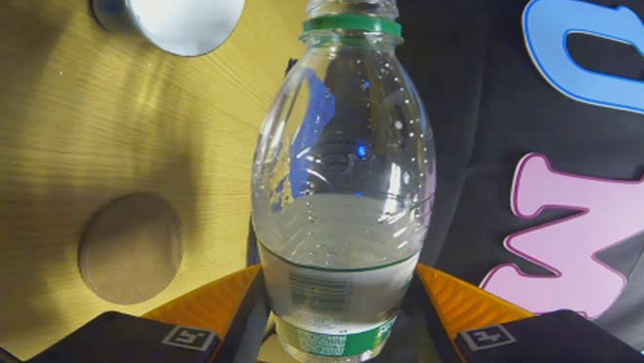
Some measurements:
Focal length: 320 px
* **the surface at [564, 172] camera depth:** 0.505 m
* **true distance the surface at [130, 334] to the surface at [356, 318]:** 0.083 m
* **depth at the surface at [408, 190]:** 0.098 m
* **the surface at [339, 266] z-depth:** 0.102 m
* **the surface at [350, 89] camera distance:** 0.093 m
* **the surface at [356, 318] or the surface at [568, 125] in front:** the surface at [356, 318]
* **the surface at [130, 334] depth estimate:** 0.072 m
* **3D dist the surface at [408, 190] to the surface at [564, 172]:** 0.612 m
